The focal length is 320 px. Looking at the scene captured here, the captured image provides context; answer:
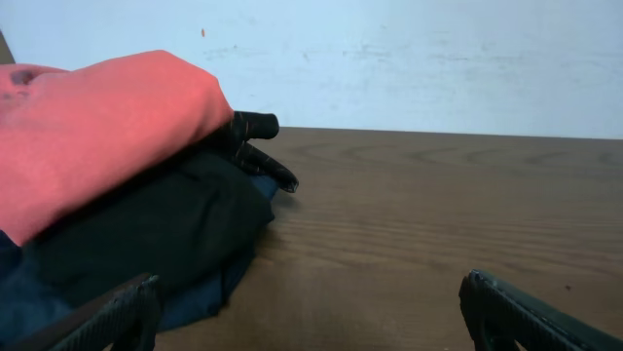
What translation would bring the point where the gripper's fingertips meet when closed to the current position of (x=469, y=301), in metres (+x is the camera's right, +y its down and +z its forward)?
(0.046, 0.003, -0.004)

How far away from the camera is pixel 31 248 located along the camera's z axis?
182 millimetres

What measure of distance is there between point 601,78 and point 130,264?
76.5 centimetres

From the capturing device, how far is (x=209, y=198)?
23.1 cm

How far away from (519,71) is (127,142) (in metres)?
0.626

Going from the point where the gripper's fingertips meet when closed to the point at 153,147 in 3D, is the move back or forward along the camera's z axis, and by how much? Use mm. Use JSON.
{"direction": "forward", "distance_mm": 116}

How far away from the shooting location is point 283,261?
0.323 m

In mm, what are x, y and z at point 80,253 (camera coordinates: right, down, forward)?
(-141, 46, 189)

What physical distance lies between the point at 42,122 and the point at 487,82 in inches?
24.69

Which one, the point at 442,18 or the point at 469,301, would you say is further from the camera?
the point at 442,18

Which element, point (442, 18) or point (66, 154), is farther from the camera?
point (442, 18)

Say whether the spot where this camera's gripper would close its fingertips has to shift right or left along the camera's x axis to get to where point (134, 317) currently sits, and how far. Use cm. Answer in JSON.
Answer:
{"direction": "left", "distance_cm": 4.4}

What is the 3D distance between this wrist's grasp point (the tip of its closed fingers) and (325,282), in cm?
21.8

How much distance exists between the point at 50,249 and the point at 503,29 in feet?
2.136

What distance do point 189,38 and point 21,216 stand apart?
453 millimetres

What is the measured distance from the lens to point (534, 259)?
33.5 cm

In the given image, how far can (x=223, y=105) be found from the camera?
0.792 ft

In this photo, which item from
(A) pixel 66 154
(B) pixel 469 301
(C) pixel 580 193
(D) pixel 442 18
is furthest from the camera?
(D) pixel 442 18

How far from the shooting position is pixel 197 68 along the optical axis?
240 mm

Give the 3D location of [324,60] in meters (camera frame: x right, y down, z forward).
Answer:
(0.019, -0.203, 0.557)

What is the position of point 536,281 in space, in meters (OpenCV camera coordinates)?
(0.220, 0.104, 0.310)

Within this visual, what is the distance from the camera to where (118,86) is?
0.225 m

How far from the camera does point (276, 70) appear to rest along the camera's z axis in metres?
0.567

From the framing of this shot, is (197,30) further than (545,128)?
No

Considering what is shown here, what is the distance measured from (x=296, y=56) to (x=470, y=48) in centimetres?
30.1

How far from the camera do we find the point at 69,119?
19.9 centimetres

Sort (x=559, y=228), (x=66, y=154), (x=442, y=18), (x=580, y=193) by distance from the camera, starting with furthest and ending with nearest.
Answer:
(x=442, y=18), (x=580, y=193), (x=559, y=228), (x=66, y=154)
